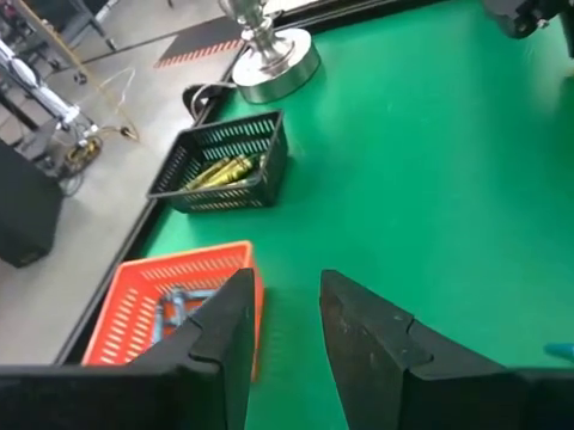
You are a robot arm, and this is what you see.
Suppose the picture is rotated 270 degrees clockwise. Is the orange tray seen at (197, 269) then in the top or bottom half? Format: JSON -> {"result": "bottom"}
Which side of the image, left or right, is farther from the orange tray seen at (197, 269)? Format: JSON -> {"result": "right"}
